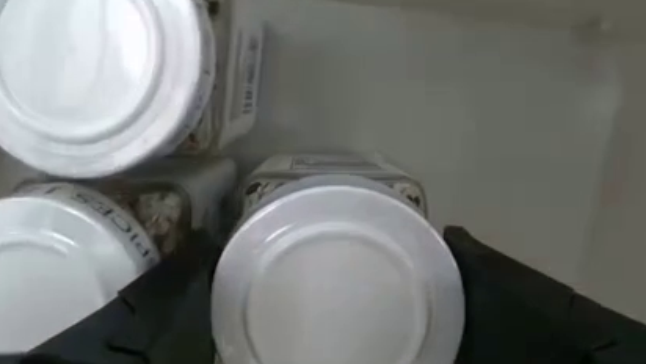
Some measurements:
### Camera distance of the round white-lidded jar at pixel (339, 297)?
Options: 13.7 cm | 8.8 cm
8.8 cm

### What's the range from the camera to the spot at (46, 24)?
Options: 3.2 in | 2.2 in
3.2 in

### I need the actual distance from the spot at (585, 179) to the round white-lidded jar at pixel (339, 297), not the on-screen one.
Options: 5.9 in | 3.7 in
5.9 in

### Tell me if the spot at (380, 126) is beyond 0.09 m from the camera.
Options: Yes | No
Yes

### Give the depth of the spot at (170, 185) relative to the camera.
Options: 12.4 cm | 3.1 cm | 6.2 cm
12.4 cm

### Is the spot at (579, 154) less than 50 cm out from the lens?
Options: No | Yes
Yes

